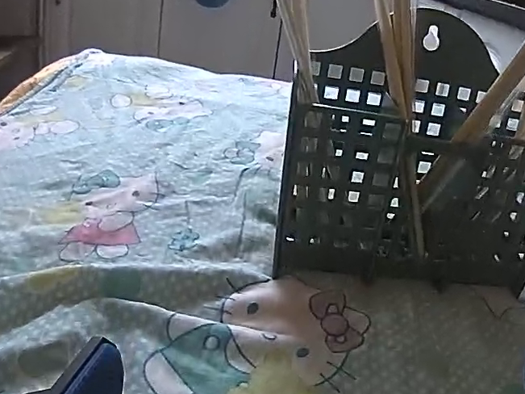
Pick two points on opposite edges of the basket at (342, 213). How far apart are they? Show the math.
Actual size ≈ 17.7 cm
Edge pixels: (421, 279), (443, 12)
Size in the image = √((443 − 421)² + (279 − 12)²) = 268 px
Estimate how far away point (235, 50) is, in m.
1.627
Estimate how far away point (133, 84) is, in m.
0.562
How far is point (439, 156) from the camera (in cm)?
27.6
